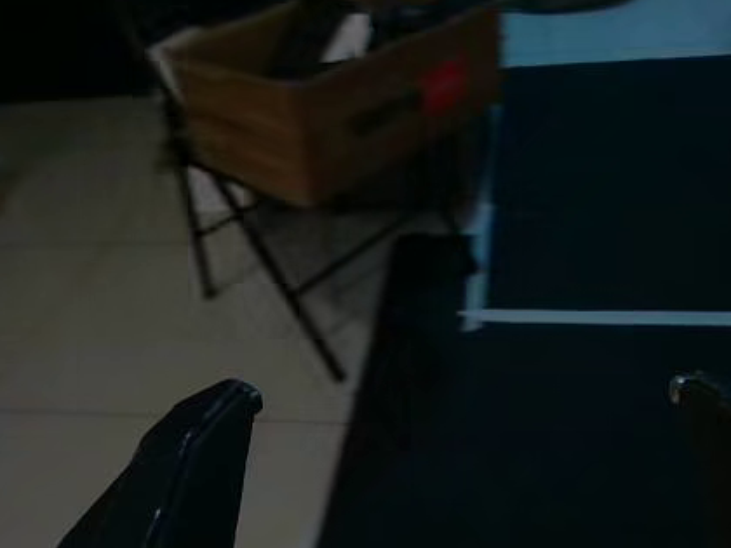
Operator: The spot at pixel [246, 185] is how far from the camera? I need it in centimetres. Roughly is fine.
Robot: 110 centimetres
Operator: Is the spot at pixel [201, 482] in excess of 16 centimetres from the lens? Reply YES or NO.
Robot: NO
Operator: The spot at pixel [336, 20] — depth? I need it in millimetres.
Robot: 1145 millimetres
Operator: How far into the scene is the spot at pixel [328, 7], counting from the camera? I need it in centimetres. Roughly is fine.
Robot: 117 centimetres
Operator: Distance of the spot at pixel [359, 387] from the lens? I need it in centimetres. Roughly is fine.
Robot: 128 centimetres
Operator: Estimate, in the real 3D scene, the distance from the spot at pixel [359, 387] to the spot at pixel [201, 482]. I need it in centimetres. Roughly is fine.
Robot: 121 centimetres
